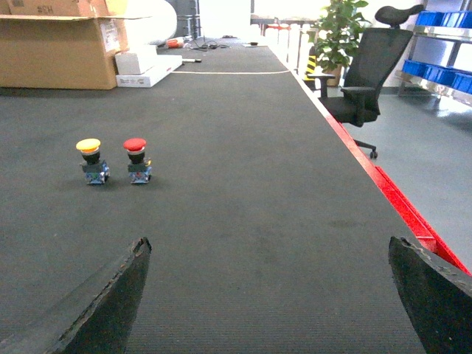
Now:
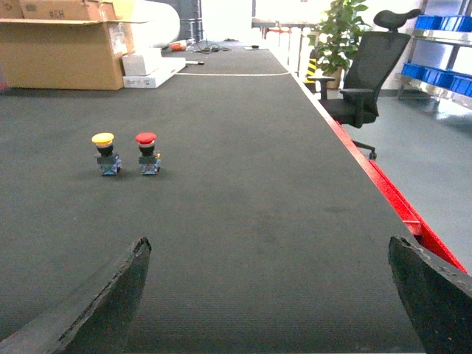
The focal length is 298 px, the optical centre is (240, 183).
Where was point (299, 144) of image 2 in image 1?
[301, 149]
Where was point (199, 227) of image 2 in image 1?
[192, 245]
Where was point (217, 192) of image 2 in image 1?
[213, 204]
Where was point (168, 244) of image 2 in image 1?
[157, 266]
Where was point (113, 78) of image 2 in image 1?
[106, 77]
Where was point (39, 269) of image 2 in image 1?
[10, 298]
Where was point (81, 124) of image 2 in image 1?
[70, 126]
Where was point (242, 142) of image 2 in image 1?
[240, 146]
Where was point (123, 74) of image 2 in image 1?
[116, 73]
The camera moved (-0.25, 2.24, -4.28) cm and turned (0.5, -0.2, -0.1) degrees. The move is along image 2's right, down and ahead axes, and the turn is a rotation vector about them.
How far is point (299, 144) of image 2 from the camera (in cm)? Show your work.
In image 1: (301, 149)
Lens distortion: small
Without the rotation = (301, 149) rotated by (-0.5, 0.2, 0.1) degrees = (302, 152)
Disparity in y = 152 − 144 = 8 px, too small to triangulate
Depth by eye ≈ 74.1 cm
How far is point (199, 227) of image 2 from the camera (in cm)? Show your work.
In image 1: (192, 245)
Lens distortion: small
Without the rotation = (192, 245) rotated by (-0.5, 0.2, 0.1) degrees = (193, 248)
Disparity in y = 248 − 227 = 21 px
Pixels from centre = 248 − 183 = 65 px
Depth = (focal length × move down − pixels from centre × move ahead) ÷ disparity = (298 × 2.24 − 65 × (-4.28)) ÷ 21 = (667.52 − (-278.2)) ÷ 21 = 945.72 ÷ 21 = 45.0 cm
